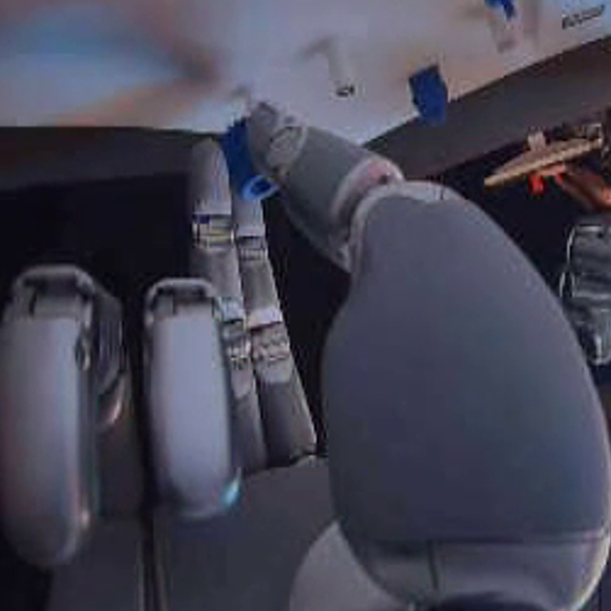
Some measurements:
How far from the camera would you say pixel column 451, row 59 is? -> It's roughly 6.0 in from the lens.
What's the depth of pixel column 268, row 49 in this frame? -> The camera is 4.3 in from pixel column 268, row 49.
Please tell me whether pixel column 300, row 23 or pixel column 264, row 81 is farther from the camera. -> Pixel column 264, row 81 sits farther back.
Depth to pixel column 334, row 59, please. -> Close to 4.6 in.
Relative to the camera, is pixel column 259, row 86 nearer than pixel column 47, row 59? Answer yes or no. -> no
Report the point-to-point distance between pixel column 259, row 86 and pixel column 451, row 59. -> ~4.3 in
